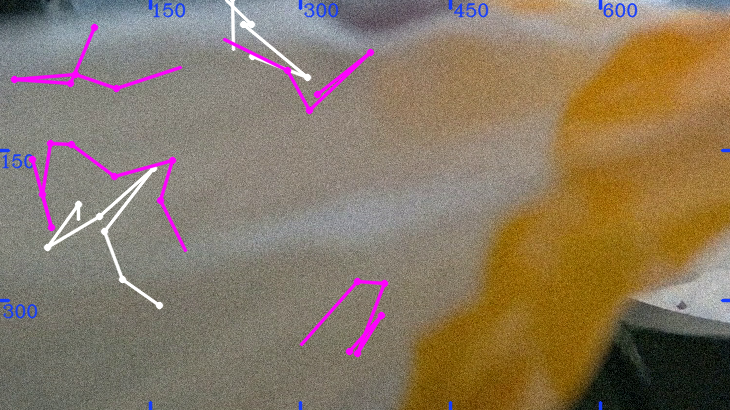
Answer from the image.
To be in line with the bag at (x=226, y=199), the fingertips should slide 0.052 m to the left.
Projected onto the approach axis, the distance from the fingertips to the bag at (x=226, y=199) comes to 0.034 m.
